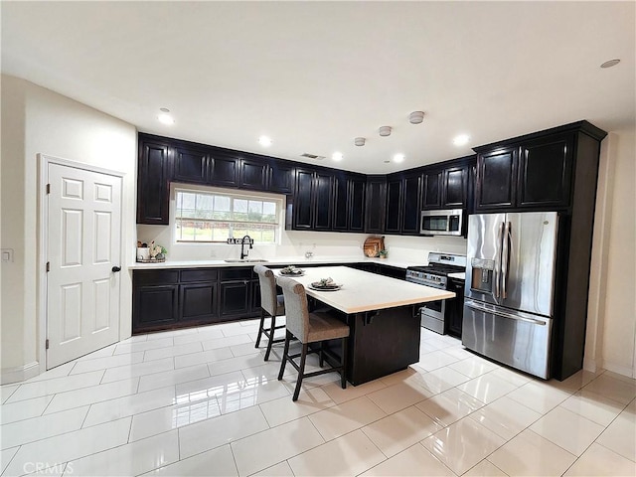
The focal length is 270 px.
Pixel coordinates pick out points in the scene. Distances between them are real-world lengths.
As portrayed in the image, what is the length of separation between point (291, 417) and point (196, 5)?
2734 millimetres

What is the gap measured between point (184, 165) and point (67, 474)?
339 centimetres

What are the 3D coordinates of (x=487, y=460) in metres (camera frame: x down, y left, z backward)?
(1.42, -1.09, -1.76)

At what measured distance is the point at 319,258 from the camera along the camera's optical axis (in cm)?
529

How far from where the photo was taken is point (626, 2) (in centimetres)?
132

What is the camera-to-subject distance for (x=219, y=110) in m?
2.80

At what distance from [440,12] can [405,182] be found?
3.76m

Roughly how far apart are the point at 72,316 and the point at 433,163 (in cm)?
517

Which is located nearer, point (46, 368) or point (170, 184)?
point (46, 368)

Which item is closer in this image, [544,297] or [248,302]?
[544,297]

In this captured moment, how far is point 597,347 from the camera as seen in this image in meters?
3.04

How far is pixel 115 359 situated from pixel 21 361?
70 centimetres

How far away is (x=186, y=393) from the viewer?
2.36 meters

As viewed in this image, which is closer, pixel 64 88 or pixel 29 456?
pixel 29 456

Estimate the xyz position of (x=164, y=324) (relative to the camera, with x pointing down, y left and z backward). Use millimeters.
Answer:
(1150, 2055, -3666)

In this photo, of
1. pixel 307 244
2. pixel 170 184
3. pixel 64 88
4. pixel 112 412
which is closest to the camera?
pixel 112 412

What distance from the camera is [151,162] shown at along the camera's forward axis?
3689mm

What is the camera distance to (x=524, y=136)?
3025 mm

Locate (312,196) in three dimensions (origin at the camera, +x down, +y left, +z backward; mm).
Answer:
(-770, 100, -4996)

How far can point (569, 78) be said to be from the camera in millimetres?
1952

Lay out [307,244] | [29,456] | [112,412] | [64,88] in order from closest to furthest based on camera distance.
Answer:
[29,456]
[112,412]
[64,88]
[307,244]

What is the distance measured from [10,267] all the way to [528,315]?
16.3ft

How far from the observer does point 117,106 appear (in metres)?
2.82
